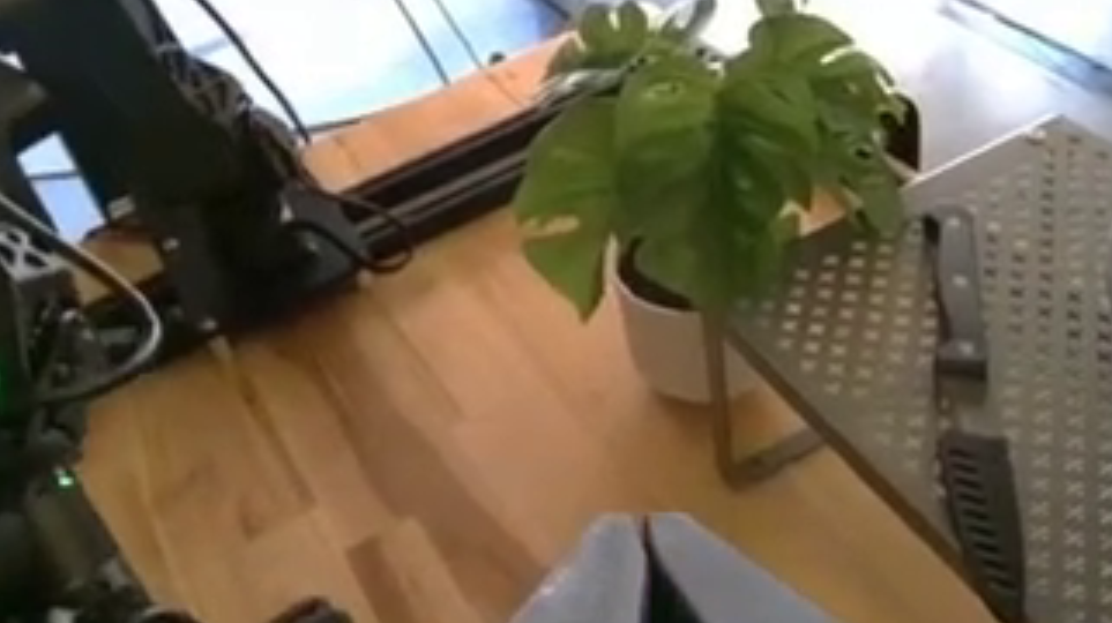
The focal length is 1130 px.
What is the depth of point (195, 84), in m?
0.653
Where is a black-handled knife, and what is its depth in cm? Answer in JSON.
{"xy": [968, 448], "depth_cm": 41.0}
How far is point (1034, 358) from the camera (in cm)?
44.1
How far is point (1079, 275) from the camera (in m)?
0.470
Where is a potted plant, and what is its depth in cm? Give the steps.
Position in the image: (708, 140)
Opposite edges: (564, 292), (831, 25)
Size in the image = sqrt((831 - 564)^2 + (292 - 25)^2) = 378 px
True size ≈ 17.0 cm
Distance from the camera = focal length * true size / size in the image = 1130 * 17.0 / 378 = 50.8 cm
